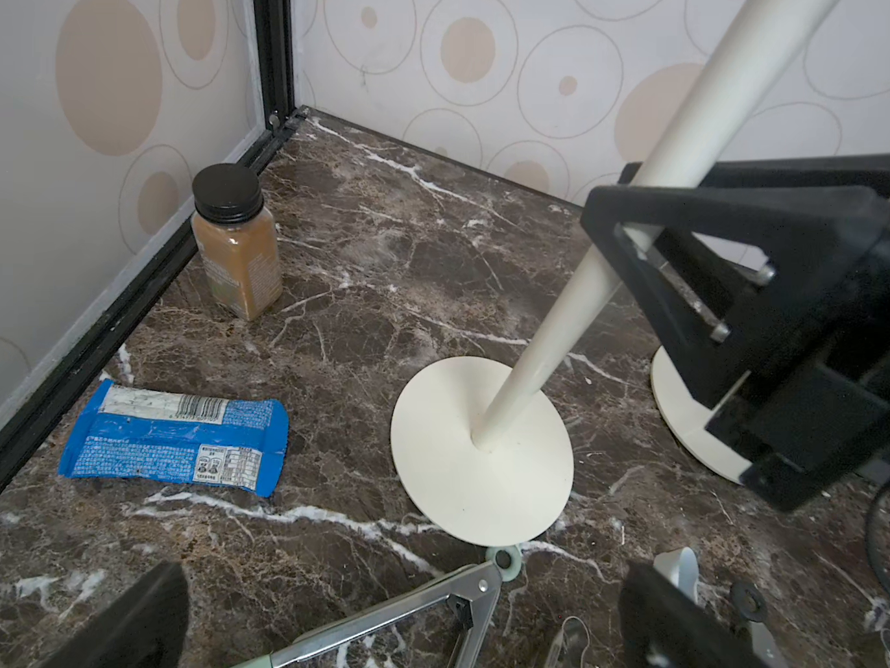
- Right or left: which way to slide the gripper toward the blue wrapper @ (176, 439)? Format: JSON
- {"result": "left"}
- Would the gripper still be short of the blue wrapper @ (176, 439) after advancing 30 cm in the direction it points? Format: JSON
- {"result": false}
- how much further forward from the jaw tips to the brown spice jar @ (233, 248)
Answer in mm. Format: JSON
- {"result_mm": 225}
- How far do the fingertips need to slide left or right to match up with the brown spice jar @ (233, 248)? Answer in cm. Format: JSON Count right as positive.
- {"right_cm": -11.3}
